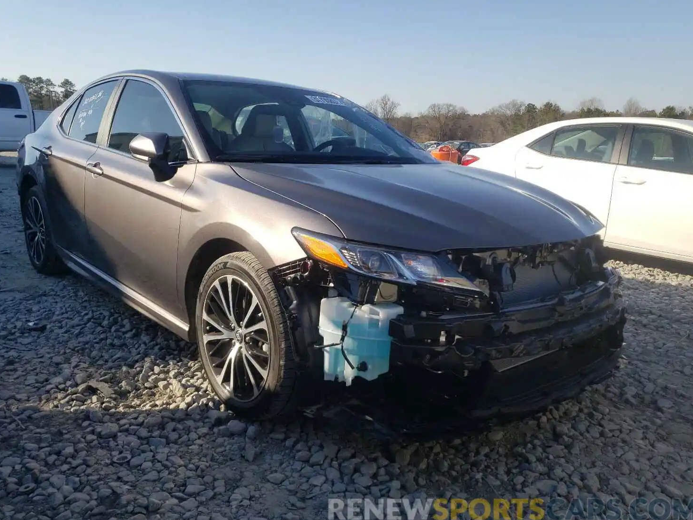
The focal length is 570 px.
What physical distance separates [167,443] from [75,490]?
427mm

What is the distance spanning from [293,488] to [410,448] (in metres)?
0.54

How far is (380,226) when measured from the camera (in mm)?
2246

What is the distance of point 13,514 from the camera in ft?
6.48

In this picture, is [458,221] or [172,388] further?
[172,388]

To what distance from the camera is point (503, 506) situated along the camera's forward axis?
2.18 m

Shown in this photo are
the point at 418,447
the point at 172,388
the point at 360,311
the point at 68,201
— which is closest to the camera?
the point at 360,311

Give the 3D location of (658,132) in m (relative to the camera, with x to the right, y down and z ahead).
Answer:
(3.20, -1.31, 5.93)

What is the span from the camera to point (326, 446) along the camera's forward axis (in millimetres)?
2469

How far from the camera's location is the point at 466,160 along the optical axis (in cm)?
745

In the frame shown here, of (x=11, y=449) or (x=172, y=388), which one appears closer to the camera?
(x=11, y=449)

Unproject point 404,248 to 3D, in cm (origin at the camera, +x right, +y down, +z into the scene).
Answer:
(22, -4, 216)

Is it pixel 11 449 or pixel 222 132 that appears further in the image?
pixel 222 132

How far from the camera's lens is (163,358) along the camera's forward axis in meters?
3.29

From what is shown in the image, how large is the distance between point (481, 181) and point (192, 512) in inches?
82.4

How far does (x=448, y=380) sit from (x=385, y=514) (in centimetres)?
55

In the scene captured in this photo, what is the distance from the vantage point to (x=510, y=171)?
22.4 feet

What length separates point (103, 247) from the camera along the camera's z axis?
3.60 meters

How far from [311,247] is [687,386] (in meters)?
2.45

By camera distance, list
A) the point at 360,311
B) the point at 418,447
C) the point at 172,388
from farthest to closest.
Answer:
1. the point at 172,388
2. the point at 418,447
3. the point at 360,311

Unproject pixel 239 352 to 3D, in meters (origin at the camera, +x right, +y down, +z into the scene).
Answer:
(-0.49, 0.42, 2.62)

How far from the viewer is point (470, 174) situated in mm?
3221

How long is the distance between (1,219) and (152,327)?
433 centimetres
